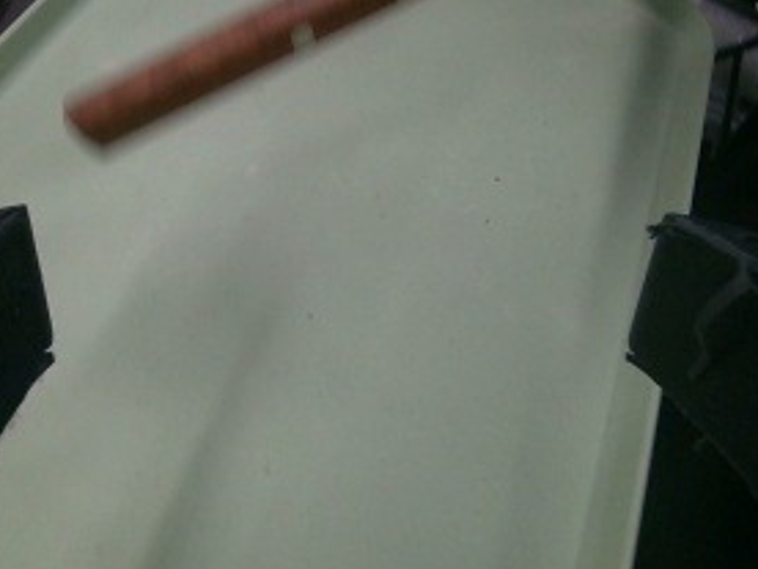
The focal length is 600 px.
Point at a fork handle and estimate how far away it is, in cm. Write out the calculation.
Location: (254, 45)
Edges: (244, 14), (268, 64)
Size in the image = sqrt((268 - 244)^2 + (64 - 14)^2) = 55 px
Real size: about 1.3 cm
Distance = focal length * real size / size in the image = 600 * 1.3 / 55 = 14.2 cm
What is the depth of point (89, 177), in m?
0.214
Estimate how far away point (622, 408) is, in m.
0.206
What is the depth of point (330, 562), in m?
0.173
